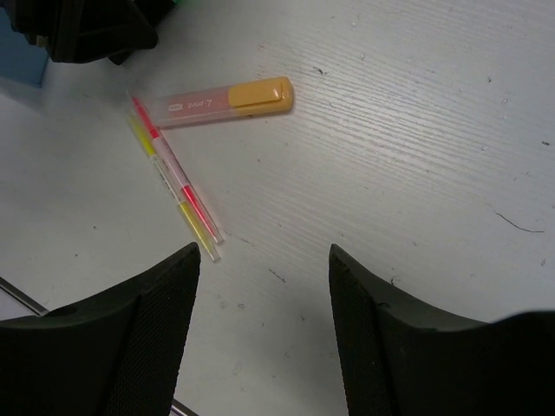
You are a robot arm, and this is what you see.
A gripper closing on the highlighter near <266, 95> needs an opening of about 0.9 in.
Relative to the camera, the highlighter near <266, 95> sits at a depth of 9.5 in.
